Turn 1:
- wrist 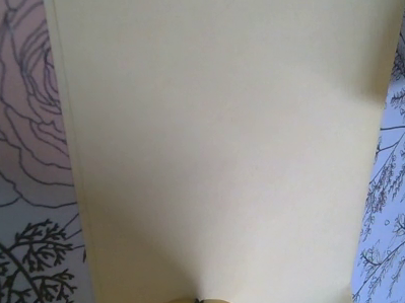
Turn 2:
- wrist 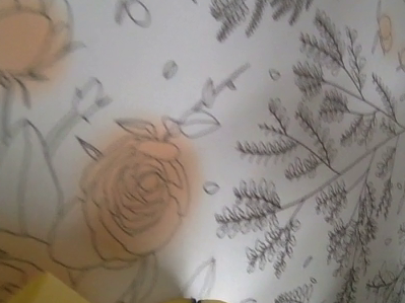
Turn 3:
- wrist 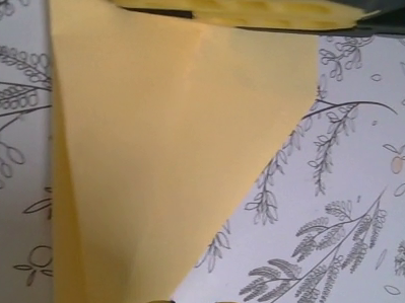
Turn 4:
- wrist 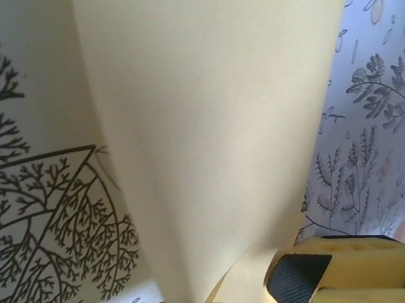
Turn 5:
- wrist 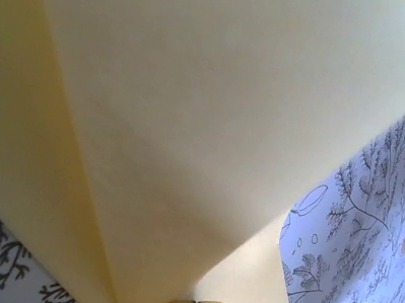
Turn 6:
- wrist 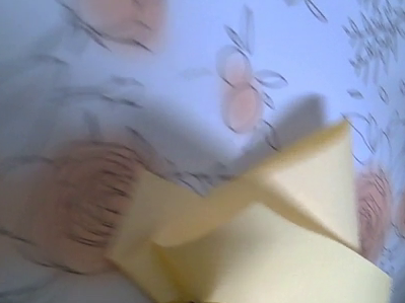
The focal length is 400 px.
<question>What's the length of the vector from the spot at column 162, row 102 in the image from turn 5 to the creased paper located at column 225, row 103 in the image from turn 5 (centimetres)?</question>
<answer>~1.8 cm.</answer>
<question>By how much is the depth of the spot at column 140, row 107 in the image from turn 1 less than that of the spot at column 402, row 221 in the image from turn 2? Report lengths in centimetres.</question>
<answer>10.6 cm.</answer>
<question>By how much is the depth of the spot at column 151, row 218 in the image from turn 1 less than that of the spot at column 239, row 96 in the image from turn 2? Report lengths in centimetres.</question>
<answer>2.7 cm.</answer>
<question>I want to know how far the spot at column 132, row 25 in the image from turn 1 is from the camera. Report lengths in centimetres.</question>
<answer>~6.4 cm.</answer>
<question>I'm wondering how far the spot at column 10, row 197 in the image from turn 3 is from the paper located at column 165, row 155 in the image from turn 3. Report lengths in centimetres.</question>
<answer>~4.4 cm.</answer>
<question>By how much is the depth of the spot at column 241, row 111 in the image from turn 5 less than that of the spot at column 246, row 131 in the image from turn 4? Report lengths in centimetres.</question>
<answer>2.5 cm.</answer>
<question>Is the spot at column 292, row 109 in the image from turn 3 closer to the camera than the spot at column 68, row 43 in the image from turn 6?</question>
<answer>No.</answer>
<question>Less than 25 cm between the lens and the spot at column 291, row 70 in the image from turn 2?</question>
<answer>Yes.</answer>
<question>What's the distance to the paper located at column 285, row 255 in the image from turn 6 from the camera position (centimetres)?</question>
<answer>~11.2 cm.</answer>
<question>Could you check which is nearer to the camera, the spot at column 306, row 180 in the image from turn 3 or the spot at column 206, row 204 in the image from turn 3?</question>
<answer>The spot at column 206, row 204 in the image from turn 3.</answer>
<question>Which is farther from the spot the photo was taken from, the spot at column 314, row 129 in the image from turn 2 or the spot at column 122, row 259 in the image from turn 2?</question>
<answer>The spot at column 314, row 129 in the image from turn 2.</answer>
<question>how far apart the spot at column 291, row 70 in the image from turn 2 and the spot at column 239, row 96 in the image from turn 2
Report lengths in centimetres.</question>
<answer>~2.3 cm.</answer>
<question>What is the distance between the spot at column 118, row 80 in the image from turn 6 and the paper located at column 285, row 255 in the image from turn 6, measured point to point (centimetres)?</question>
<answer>~6.9 cm.</answer>
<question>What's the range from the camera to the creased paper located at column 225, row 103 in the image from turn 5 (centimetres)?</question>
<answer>~8.4 cm.</answer>
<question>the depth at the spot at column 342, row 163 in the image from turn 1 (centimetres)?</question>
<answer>~12.8 cm.</answer>
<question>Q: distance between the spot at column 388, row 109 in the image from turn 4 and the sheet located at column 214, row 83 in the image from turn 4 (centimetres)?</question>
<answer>~13.0 cm.</answer>
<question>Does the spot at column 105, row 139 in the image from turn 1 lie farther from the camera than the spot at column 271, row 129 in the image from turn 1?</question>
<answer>No.</answer>
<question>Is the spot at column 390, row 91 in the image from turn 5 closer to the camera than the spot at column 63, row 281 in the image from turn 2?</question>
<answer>No.</answer>
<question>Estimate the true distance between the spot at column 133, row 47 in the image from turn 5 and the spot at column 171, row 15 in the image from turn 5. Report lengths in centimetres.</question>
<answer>~1.0 cm.</answer>
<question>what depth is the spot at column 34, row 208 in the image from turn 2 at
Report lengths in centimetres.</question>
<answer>~6.9 cm.</answer>
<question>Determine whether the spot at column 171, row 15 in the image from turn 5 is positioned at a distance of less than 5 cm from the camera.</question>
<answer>No.</answer>
